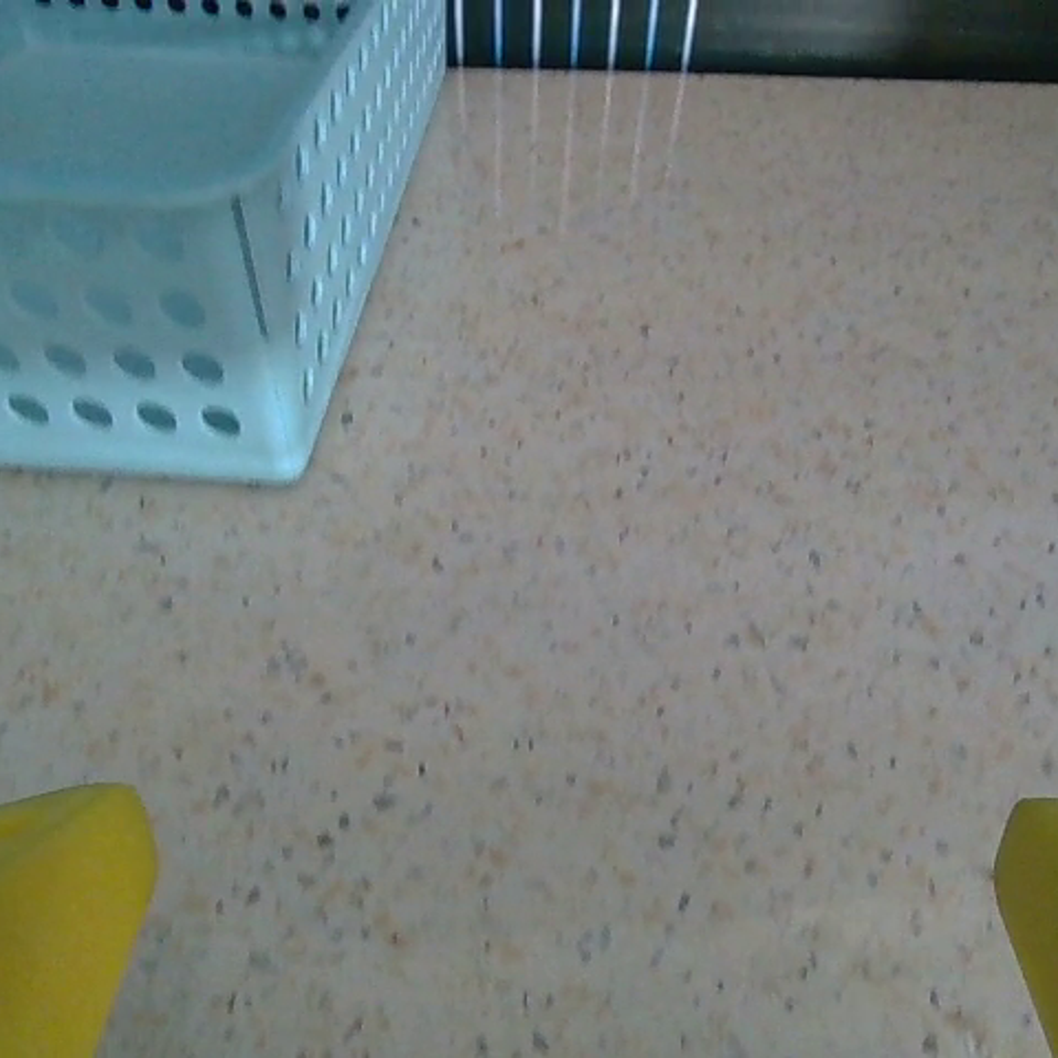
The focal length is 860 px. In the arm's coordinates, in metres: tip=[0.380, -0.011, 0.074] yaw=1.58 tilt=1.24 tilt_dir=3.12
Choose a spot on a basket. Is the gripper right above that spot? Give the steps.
Basket: pixel (98, 243)
Where the gripper would land: (547, 1007)
Gap right in the picture ≈ -0.087 m
Gap up in the picture ≈ 0.104 m
Picture right, in the arm's axes = (cos(yaw), sin(yaw)) = (cos(1.58), sin(1.58)) = (-0.009, 1.000)
Picture up, in the arm's axes = (-sin(yaw), cos(yaw)) = (-1.000, -0.009)
Move = gap right × picture right + gap up × picture up = -0.087 × (-0.009, 1.000) + 0.104 × (-1.000, -0.009) = (-0.103, -0.088) m
New position = tip + move = (0.380, -0.011) + (-0.103, -0.088) = (0.277, -0.099) m
Length of the move = √((-0.103)² + (-0.088)²) = 0.135 m
Lined up (within 0.02 m)? 0.135 ≥ 0.02, so no
